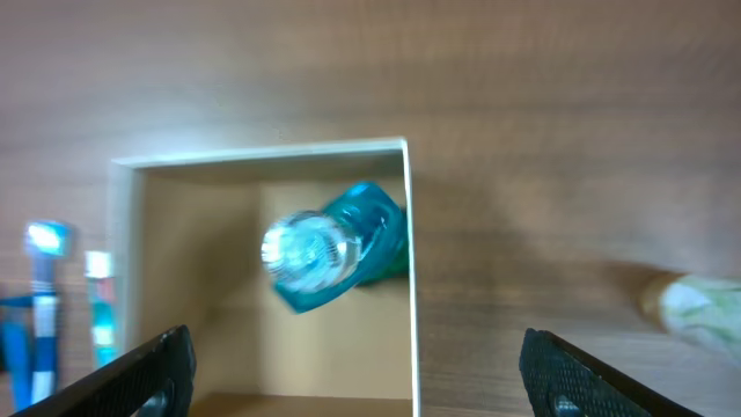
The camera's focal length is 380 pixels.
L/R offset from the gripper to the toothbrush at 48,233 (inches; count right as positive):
-12.2
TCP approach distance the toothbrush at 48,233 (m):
0.243
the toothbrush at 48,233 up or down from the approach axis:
down
